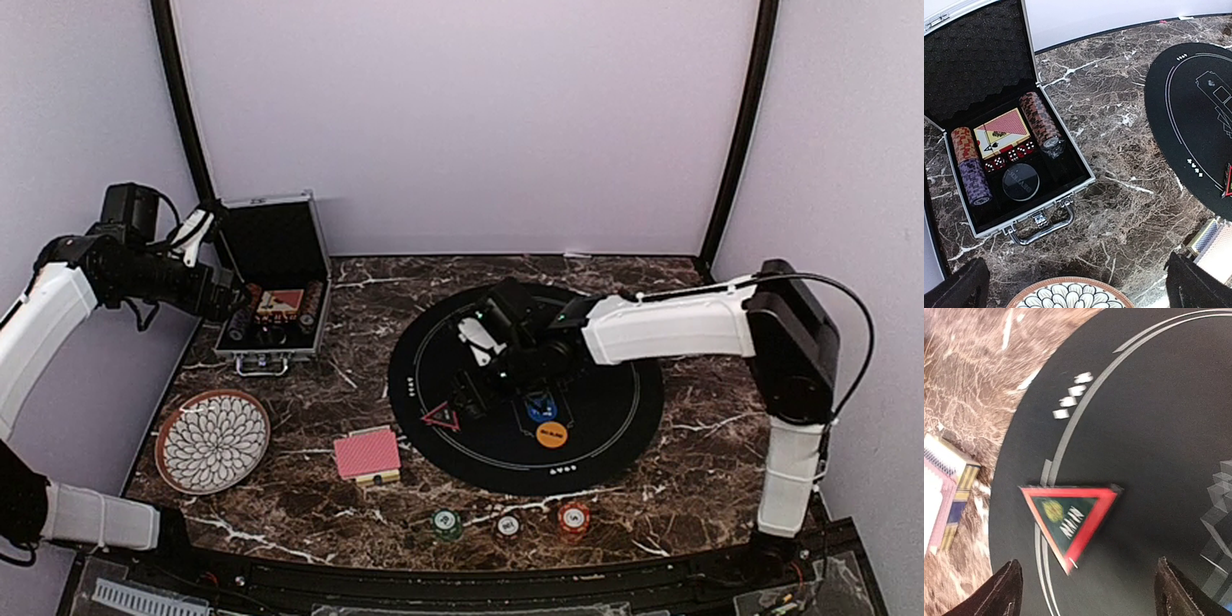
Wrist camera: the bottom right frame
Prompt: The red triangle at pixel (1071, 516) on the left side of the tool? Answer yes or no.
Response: yes

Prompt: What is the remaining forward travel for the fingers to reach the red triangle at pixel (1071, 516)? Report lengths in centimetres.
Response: 4.8cm

